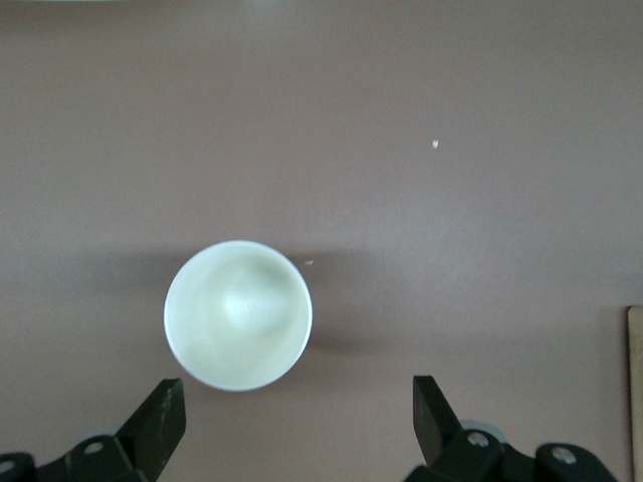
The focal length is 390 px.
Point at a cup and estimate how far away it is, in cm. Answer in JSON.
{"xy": [237, 315], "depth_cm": 26.8}
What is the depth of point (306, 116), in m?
0.284
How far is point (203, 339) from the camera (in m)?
0.230
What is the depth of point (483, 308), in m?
0.273
